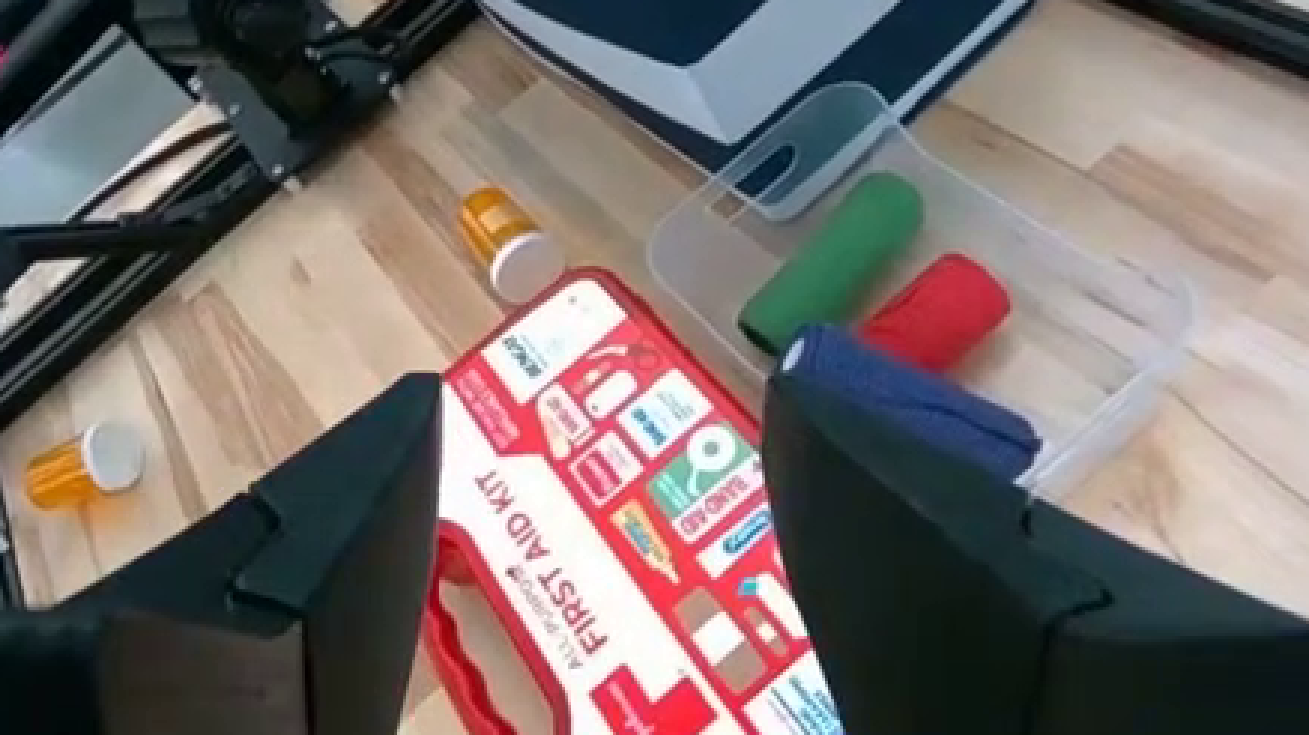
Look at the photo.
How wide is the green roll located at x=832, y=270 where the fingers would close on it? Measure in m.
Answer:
0.039
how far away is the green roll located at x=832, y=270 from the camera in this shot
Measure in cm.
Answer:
47.0
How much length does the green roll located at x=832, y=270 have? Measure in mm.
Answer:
109
